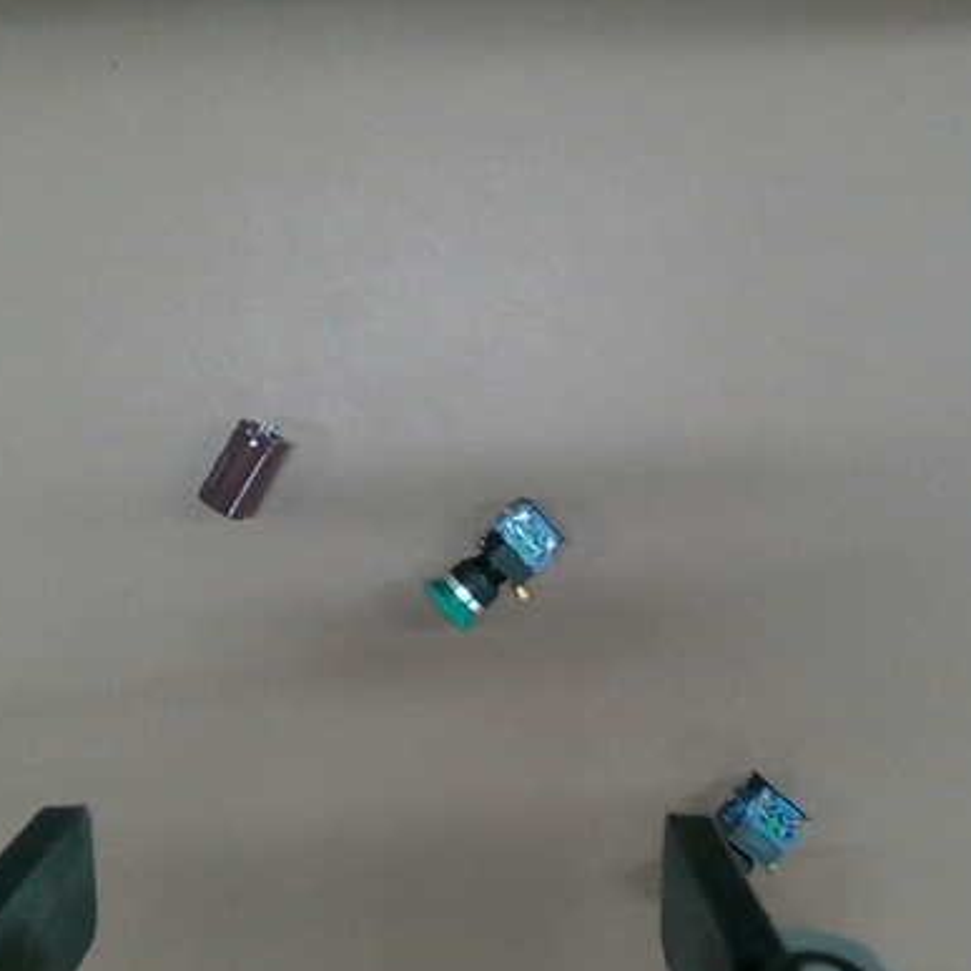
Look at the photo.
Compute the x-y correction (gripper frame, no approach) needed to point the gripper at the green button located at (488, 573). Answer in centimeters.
right: 3.5 centimeters, down: 3.7 centimeters
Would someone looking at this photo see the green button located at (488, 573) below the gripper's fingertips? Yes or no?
no
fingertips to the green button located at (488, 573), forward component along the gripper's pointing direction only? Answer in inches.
around 15.0 inches
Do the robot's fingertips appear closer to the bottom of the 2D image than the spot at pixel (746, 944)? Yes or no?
no
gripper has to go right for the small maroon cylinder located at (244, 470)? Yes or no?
no
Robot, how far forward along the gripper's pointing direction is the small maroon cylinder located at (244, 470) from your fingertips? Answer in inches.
around 14.9 inches
